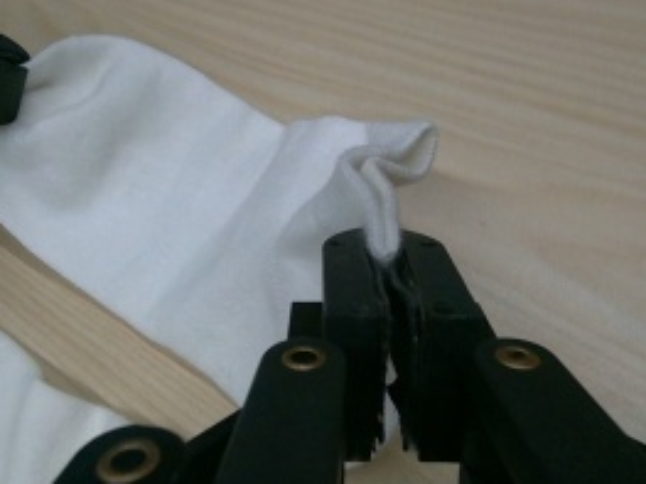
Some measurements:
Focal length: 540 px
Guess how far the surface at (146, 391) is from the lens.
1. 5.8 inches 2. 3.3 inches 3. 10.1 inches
1
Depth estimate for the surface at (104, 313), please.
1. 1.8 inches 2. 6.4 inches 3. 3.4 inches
2
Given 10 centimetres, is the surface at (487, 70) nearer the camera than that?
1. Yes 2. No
2
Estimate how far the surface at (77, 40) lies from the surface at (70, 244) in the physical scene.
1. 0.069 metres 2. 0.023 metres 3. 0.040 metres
1
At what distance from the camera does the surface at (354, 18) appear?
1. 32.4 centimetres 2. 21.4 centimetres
2
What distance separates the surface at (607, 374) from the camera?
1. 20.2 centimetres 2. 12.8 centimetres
2
